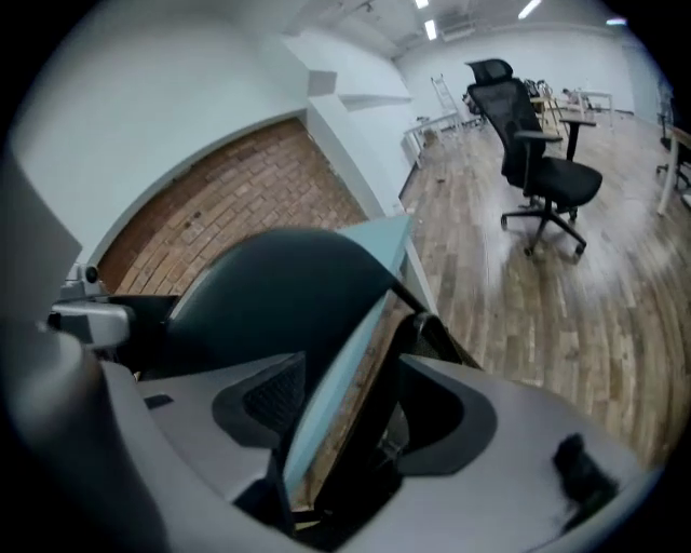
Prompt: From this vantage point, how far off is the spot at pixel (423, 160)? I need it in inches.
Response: 115.7 inches

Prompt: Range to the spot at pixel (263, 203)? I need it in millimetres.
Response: 887 millimetres

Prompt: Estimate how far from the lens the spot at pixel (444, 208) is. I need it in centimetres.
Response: 152.3 centimetres

